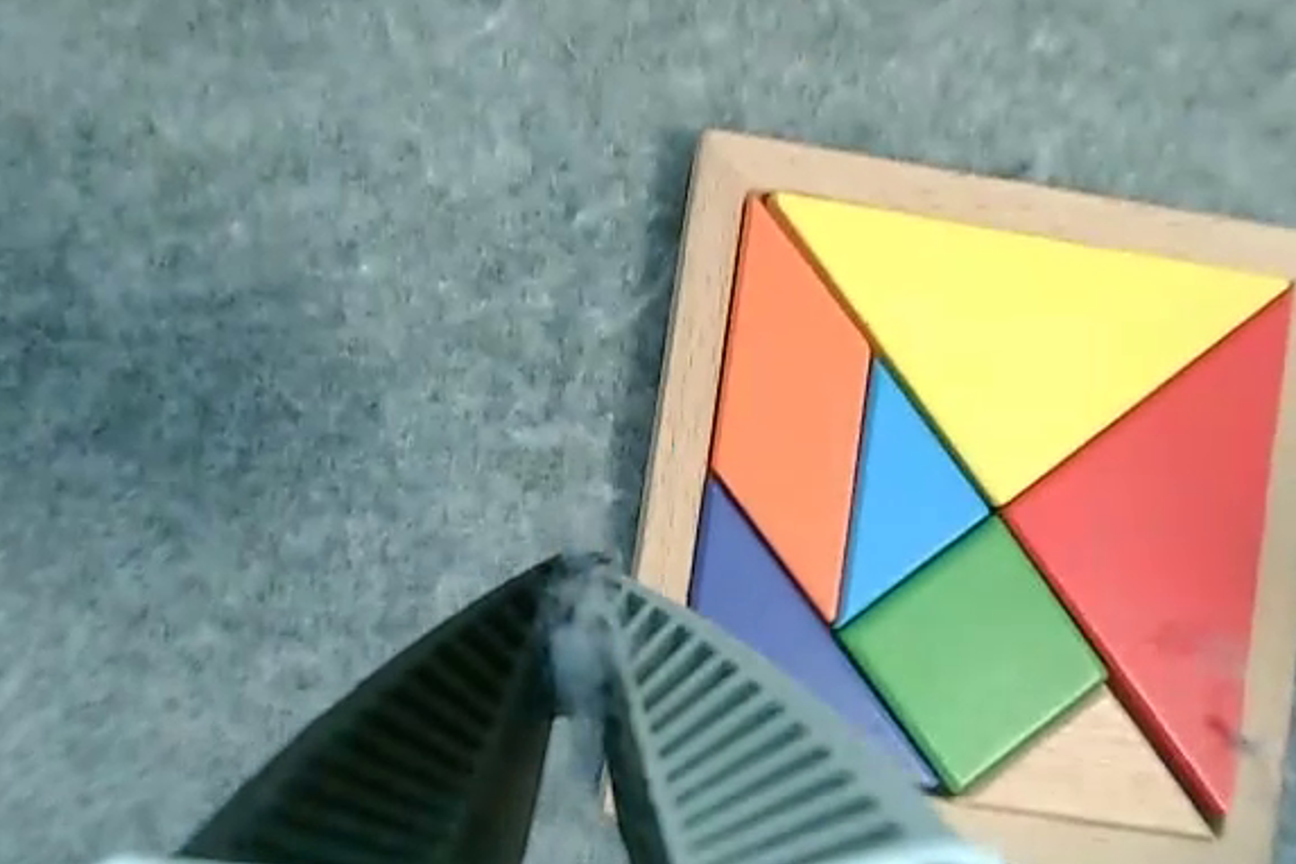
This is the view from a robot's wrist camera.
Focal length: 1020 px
1. Width across the green square at (971, 650), please. Reply in plain English.
Best guess: 3.5 cm.
2. depth of the blue triangle at (917, 500)
Reply in plain English.
Depth: 18.1 cm.
